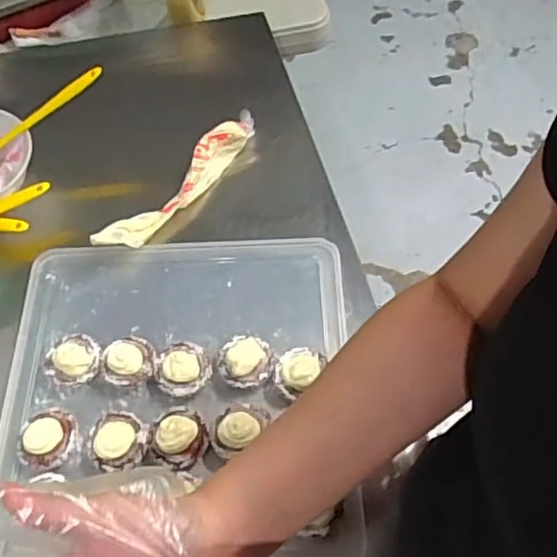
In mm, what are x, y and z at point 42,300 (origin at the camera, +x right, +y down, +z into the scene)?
(-224, 20, 594)

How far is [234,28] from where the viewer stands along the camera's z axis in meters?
0.82

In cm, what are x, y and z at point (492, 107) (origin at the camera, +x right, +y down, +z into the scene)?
(60.5, -48.2, 175.5)

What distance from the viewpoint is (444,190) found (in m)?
1.63

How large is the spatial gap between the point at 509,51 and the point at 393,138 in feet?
1.61

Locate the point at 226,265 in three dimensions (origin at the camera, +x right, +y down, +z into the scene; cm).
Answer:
(-5.0, -1.3, 60.1)

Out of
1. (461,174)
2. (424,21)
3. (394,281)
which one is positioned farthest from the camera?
(424,21)

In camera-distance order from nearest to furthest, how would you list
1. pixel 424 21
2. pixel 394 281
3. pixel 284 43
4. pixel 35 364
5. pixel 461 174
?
pixel 35 364, pixel 284 43, pixel 394 281, pixel 461 174, pixel 424 21

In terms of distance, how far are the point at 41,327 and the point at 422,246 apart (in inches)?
43.90

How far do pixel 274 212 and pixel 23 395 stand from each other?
0.29 meters

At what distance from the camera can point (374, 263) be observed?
150.2 cm

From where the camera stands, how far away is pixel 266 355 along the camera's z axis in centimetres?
54.1

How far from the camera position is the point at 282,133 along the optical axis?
27.71 inches

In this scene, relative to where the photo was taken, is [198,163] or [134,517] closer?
[134,517]

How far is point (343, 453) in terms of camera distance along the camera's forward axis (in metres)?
0.36

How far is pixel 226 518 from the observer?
327 mm

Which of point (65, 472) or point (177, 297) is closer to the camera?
point (65, 472)

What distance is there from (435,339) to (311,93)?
5.026 feet

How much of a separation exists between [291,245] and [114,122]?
0.27m

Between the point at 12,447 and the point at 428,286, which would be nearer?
the point at 428,286

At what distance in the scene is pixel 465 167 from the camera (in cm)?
166.4

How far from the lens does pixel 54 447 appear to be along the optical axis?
0.51m

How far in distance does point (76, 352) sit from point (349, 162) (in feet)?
4.12
